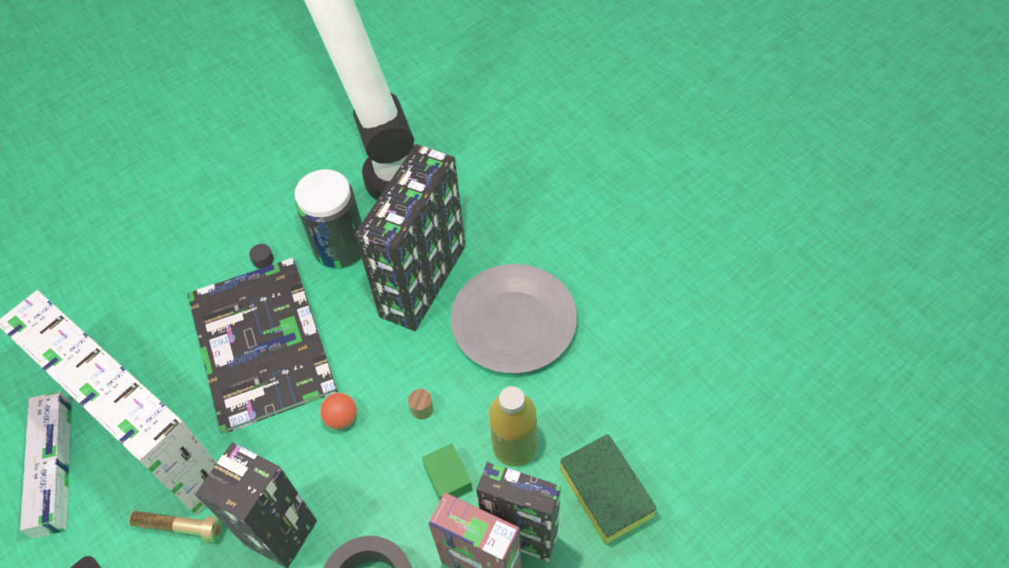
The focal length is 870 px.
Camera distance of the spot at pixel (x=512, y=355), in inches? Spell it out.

Forty-nine inches

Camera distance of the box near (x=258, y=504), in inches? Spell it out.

Thirty-seven inches

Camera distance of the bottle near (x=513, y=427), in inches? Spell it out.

Forty-two inches

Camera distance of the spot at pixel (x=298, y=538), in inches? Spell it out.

Forty-three inches

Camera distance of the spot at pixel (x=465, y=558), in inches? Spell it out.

Forty inches

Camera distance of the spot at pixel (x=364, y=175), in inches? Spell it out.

Fifty-five inches

